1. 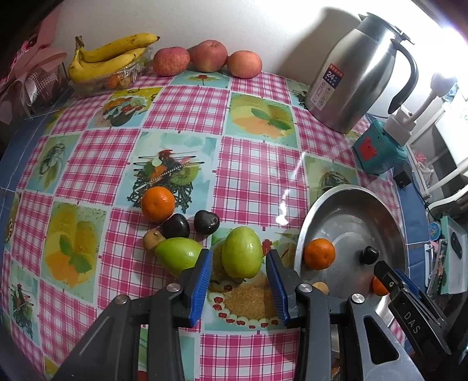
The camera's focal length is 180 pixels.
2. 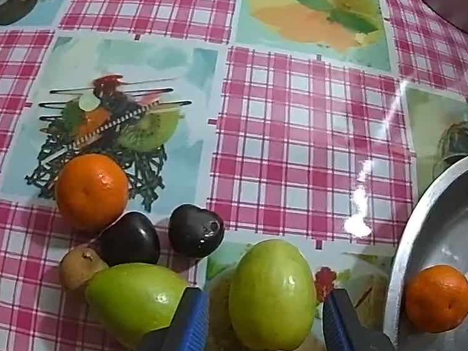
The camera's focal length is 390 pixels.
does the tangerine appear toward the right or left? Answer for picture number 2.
right
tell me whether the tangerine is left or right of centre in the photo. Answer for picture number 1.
right
